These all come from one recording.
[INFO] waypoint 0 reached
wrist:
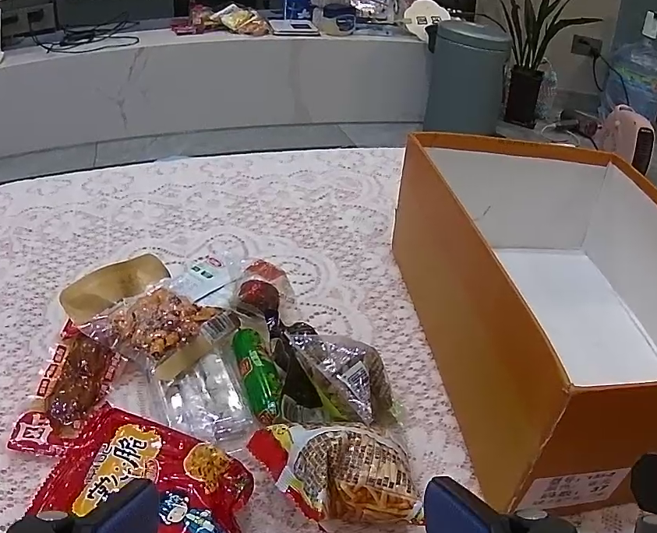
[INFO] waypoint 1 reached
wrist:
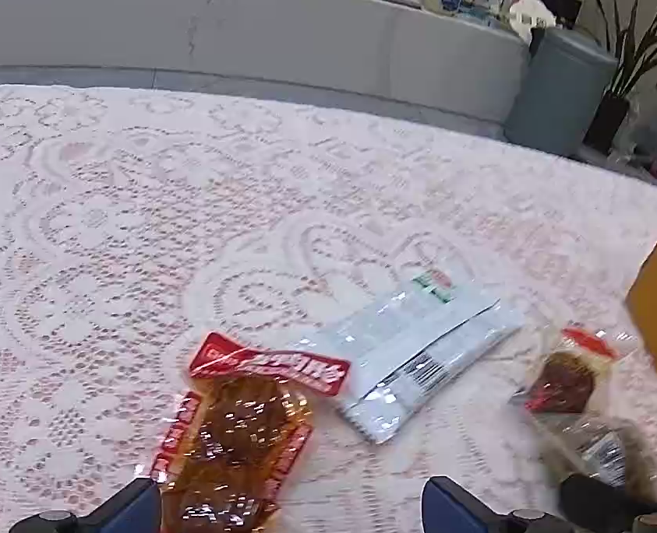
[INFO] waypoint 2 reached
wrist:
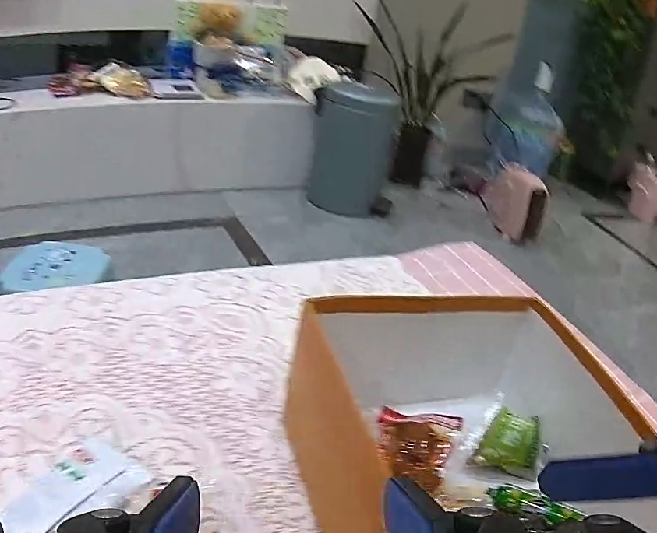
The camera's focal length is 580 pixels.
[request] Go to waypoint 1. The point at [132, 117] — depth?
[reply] 41.9cm.
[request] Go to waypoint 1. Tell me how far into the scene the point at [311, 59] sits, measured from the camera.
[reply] 158.0cm.
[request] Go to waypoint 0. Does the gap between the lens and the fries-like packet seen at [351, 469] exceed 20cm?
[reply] Yes.
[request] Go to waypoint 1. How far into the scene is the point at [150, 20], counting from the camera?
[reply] 141.8cm.
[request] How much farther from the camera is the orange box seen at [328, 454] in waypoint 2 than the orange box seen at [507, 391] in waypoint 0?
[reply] 5.0cm.
